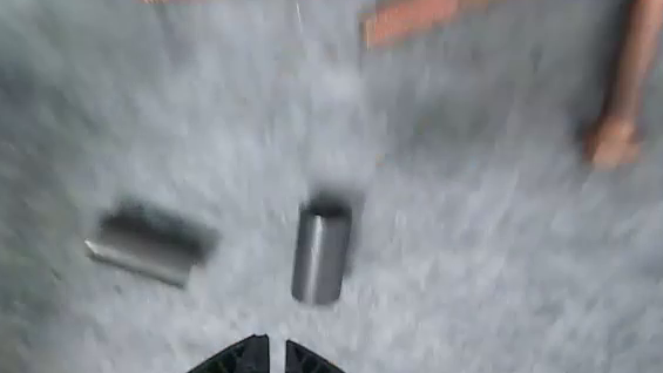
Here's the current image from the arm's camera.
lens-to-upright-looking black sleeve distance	175 mm
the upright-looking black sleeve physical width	18 mm
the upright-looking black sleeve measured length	40 mm
